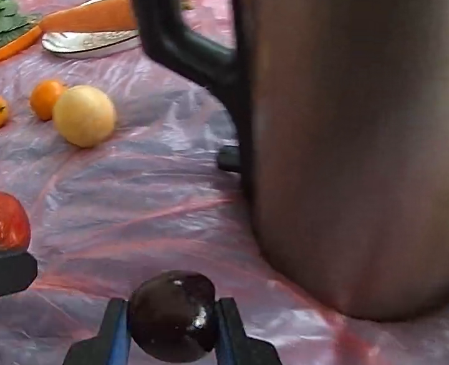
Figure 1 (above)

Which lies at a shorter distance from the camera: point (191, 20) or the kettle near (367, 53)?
the kettle near (367, 53)
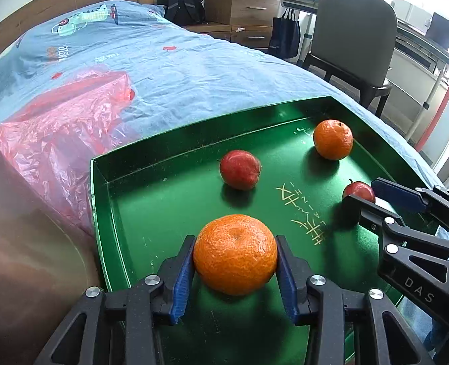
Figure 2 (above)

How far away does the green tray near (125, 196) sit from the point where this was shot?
17.0 centimeters
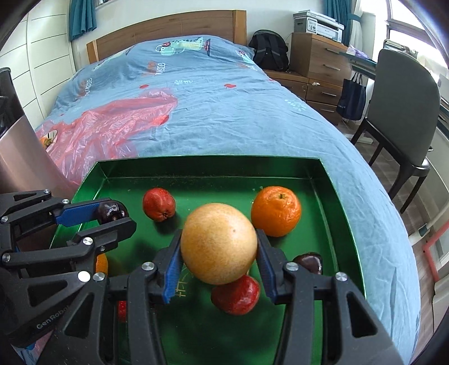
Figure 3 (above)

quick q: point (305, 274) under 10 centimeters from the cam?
yes
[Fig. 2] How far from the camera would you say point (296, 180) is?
18.7 centimeters
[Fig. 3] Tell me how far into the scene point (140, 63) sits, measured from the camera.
76.8 centimeters
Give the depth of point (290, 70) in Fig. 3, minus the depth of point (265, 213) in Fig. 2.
110.1 centimeters
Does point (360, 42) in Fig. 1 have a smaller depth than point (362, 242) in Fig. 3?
yes
